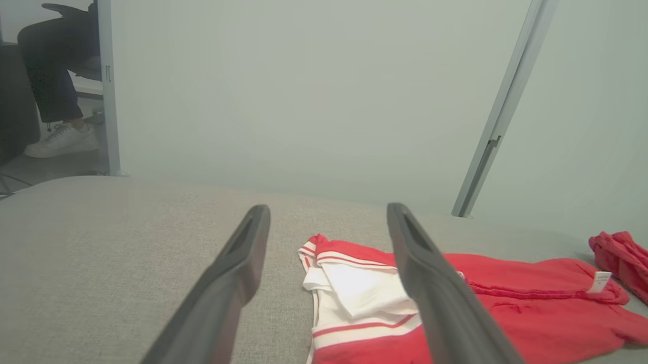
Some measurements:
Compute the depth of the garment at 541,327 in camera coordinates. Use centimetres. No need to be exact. The depth is 28 cm.
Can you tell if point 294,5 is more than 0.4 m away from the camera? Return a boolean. true
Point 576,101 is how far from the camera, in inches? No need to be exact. Depth: 31 in.
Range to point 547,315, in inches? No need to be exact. The camera is 12 in from point 547,315.
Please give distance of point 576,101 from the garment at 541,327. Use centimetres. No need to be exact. 80 cm
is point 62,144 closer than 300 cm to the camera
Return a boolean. true
